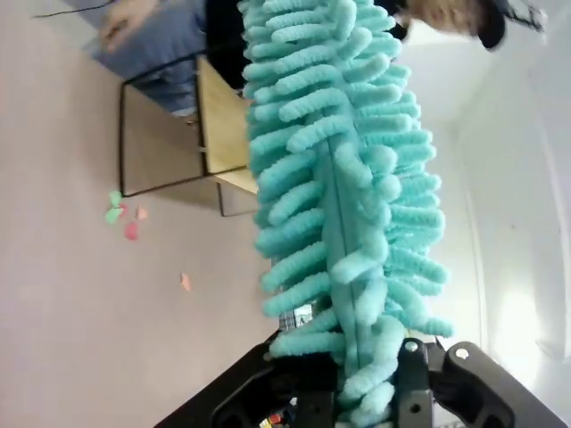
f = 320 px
In camera coordinates, the spot at pixel <394, 139> has a depth of 10.8cm.
The spot at pixel <298, 163> has a depth from the camera of 11.0cm.
The segment joining the spot at pixel <298, 163> and the spot at pixel <394, 139> has a length of 3.6cm.
